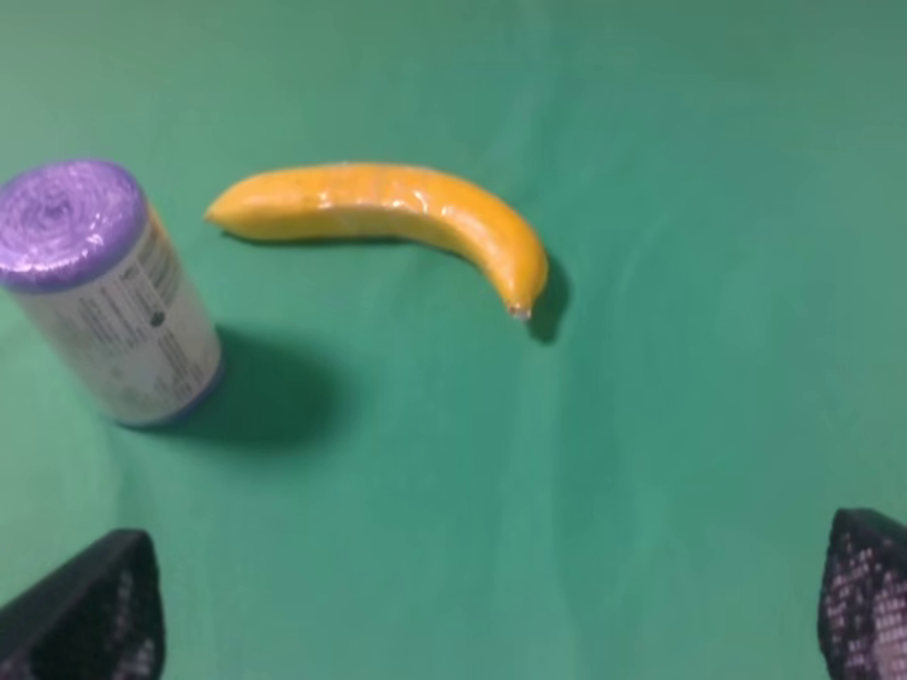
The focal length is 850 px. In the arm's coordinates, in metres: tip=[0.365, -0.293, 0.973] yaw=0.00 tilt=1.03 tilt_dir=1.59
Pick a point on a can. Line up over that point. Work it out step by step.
Can: at (106, 293)
Spot straight below the gripper: below the image
Gap right in the image ≈ -0.137 m
Gap up in the image ≈ 0.162 m
Image right, in the arm's axes = (cos(yaw), sin(yaw)) = (cos(0.00), sin(0.00)) = (1.000, 0.000)
Image up, in the arm's axes = (-sin(yaw), cos(yaw)) = (0.000, 1.000)
Move = gap right × image right + gap up × image up = -0.137 × (1.000, 0.000) + 0.162 × (0.000, 1.000) = (-0.137, 0.162) m
New position = tip + move = (0.365, -0.293) + (-0.137, 0.162) = (0.228, -0.131) m
Distance to move = √((-0.137)² + 0.162²) = 0.212 m
Lined up before the move (within 0.02 m)? 0.212 ≥ 0.02, so no
